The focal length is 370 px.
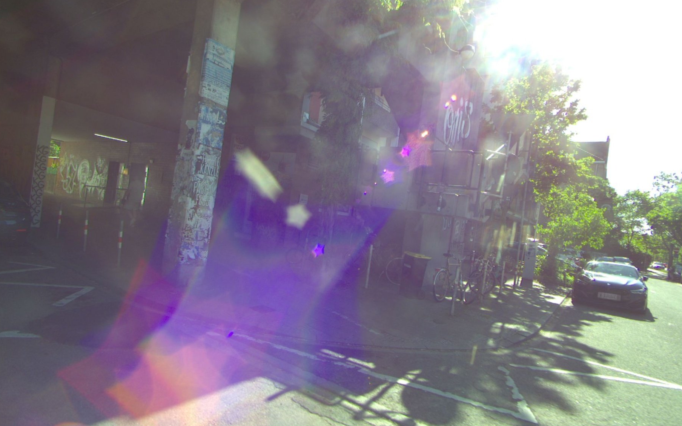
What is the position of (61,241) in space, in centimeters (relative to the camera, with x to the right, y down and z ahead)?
(-669, 65, 889)

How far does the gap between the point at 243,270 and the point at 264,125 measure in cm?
565

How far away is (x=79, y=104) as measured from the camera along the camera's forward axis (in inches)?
429

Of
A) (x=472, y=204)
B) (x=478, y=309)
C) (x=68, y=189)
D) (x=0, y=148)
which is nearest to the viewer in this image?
(x=472, y=204)

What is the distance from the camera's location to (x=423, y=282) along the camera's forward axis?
7.98 m

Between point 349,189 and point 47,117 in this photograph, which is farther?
point 47,117

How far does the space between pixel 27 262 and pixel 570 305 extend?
13.4m

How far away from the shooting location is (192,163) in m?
5.81

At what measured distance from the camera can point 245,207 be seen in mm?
13439

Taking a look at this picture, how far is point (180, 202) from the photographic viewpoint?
5897 mm

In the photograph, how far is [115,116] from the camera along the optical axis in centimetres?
1170

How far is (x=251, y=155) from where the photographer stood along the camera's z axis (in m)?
13.0

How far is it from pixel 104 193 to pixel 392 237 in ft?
45.6

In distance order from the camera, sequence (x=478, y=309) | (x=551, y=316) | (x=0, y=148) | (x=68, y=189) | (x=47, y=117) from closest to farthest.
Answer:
(x=478, y=309)
(x=551, y=316)
(x=47, y=117)
(x=0, y=148)
(x=68, y=189)

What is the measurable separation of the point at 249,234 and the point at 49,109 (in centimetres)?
659

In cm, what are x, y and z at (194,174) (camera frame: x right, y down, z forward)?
(-230, -58, 585)

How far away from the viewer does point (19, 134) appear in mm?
11164

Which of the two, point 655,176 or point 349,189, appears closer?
point 349,189

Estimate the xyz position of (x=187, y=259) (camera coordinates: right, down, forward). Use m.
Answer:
(-2.43, 0.71, 5.86)

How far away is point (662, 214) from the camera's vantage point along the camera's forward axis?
127 feet

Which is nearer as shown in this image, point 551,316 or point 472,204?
point 472,204

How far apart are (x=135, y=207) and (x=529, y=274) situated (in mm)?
15256

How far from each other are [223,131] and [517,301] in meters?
8.43
